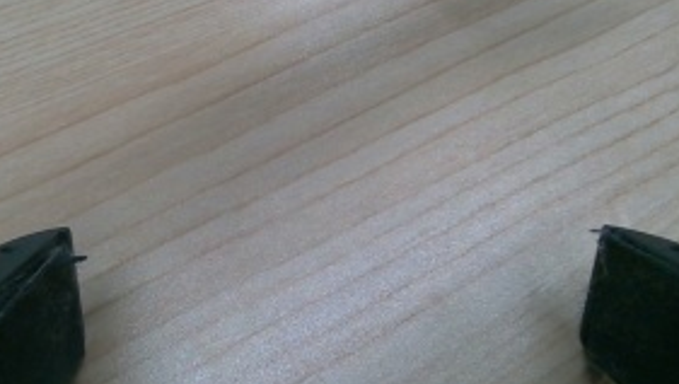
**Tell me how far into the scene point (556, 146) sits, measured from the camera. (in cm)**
approximately 12.2 cm

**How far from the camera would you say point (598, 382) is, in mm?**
approximately 97 mm

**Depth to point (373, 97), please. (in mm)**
approximately 125 mm

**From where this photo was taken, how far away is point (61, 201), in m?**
approximately 0.104 m

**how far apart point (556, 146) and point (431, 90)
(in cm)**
approximately 3.0 cm

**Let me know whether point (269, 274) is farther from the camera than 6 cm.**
yes

